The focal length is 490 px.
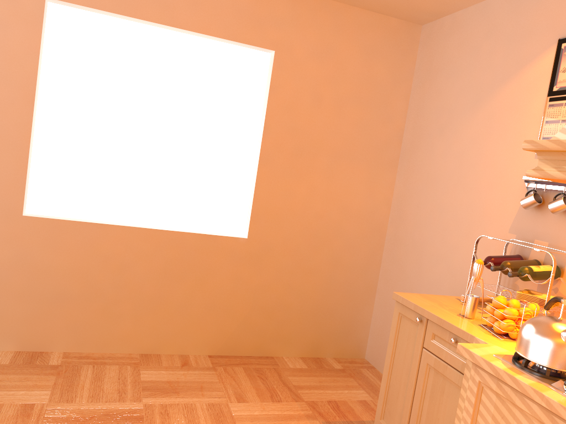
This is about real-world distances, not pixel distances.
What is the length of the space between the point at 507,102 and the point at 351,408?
2098 millimetres

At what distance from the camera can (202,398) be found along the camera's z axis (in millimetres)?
2954

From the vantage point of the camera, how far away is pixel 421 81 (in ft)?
12.2

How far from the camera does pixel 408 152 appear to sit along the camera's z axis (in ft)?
12.4

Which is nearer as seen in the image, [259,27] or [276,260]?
[259,27]

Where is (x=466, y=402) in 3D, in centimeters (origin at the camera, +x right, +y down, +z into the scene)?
(69, 72, 184)

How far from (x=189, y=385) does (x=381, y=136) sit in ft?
7.49

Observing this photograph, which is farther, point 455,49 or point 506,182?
point 455,49

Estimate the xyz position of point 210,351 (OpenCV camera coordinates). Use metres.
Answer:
(-0.53, 1.04, 3.62)

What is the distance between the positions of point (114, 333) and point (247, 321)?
946mm

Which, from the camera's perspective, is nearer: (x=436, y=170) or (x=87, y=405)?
(x=87, y=405)

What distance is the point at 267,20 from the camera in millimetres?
3434

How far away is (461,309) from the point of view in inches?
97.0

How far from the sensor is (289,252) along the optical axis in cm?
371

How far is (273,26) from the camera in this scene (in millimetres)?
3450

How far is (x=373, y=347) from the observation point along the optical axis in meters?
3.93

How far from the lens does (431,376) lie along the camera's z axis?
230 cm

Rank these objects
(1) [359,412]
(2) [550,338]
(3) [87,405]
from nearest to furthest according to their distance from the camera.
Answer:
(2) [550,338]
(3) [87,405]
(1) [359,412]

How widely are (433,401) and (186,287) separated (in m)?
1.89

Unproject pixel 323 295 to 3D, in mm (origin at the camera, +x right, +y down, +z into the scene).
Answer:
(314, 653, 3846)

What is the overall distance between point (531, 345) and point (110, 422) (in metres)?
2.06

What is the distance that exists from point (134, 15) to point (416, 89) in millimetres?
2105

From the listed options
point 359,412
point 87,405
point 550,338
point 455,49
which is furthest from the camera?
point 455,49
